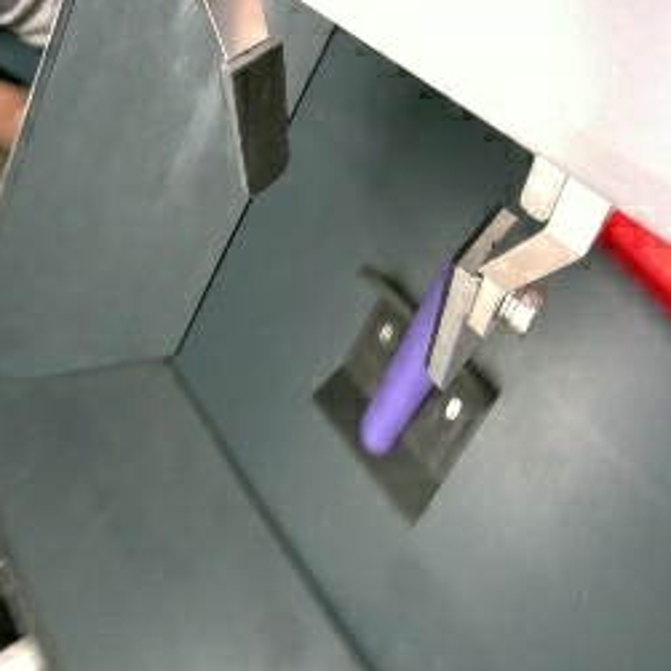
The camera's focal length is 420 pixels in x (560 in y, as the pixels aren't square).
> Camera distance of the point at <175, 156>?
The distance from the camera to the point at <175, 156> comes out to 42 cm.
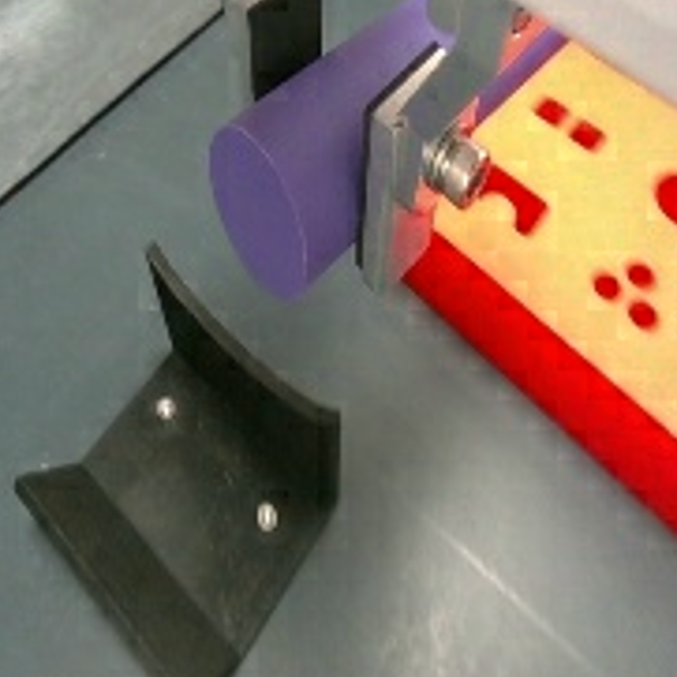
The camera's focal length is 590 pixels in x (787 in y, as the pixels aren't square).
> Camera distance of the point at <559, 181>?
The distance from the camera to the point at <559, 181> comes out to 35 cm.
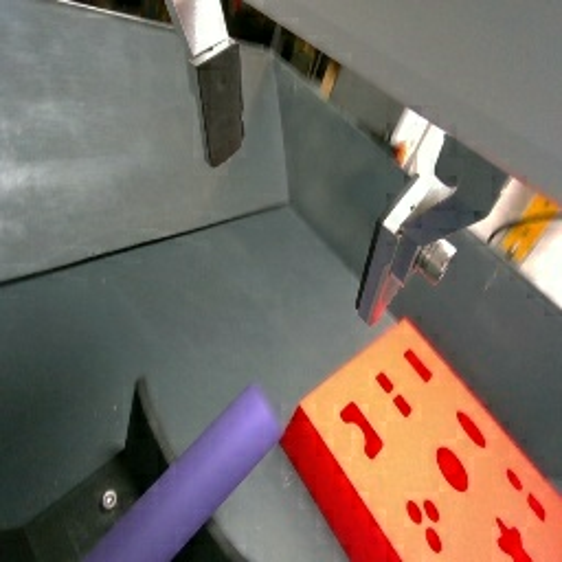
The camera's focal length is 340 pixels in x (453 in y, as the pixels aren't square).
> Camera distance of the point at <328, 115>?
The distance from the camera to the point at <328, 115> comes out to 59 cm.
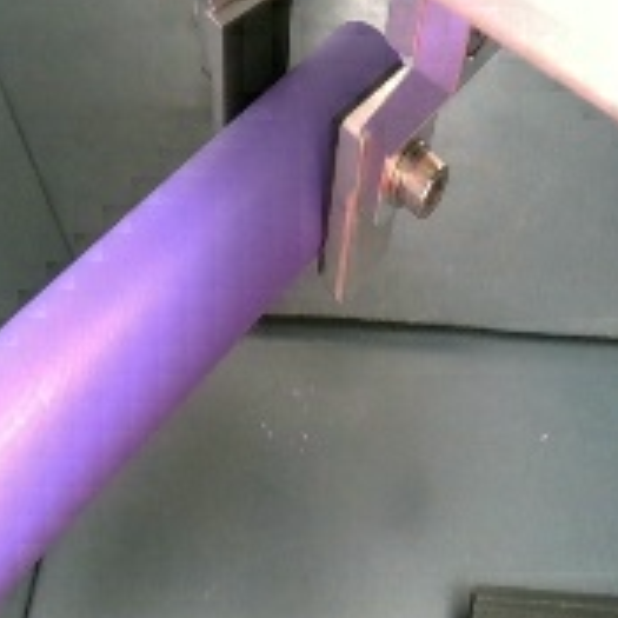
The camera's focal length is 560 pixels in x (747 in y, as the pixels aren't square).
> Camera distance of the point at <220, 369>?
The distance from the camera to the point at <220, 369> comes out to 32 cm.
